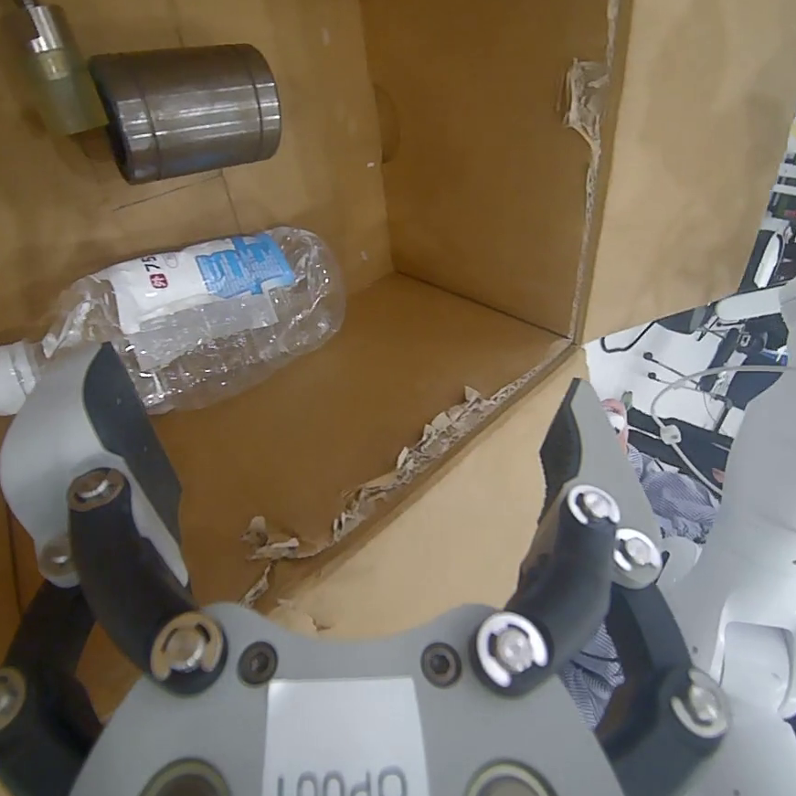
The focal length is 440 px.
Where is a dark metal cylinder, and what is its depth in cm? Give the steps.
Location: (184, 109)
Edge pixels: (108, 121), (276, 90)
Apparent size = sqrt((276 - 108)^2 + (121 - 90)^2) = 171 px
Real size: about 7.3 cm
Distance from the camera = focal length * real size / apparent size = 440 * 7.3 / 171 = 18.8 cm
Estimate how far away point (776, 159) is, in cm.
22.3
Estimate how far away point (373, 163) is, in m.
0.305
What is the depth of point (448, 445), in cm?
20.9
